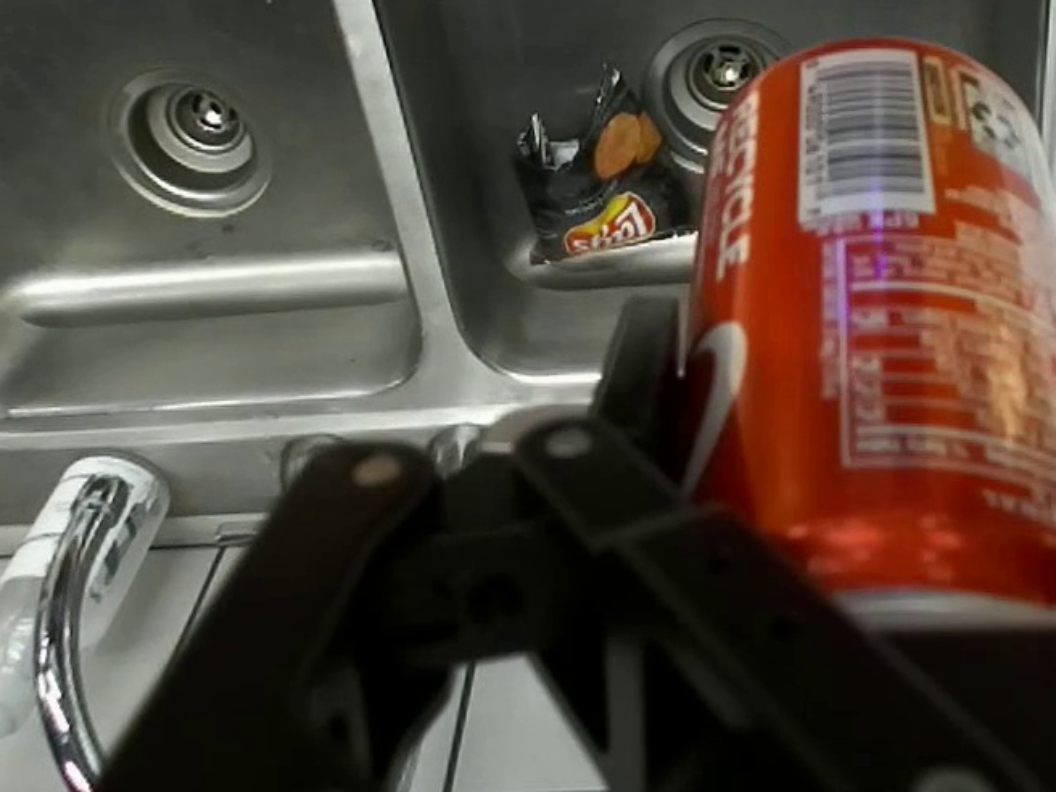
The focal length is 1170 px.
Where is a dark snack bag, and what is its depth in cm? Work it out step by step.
Location: (606, 195)
Edge pixels: (517, 177), (662, 146)
Span in pixels = √((662 − 517)² + (177 − 146)²) = 148 px
Physical span ≈ 9.8 cm
Depth = focal length × physical span ÷ span in pixels = 1170 × 9.8 ÷ 148 = 77.5 cm
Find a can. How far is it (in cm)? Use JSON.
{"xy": [891, 417], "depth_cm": 12.6}
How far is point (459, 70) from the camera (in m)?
0.76
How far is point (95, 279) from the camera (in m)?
0.87
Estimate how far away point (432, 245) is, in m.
0.72
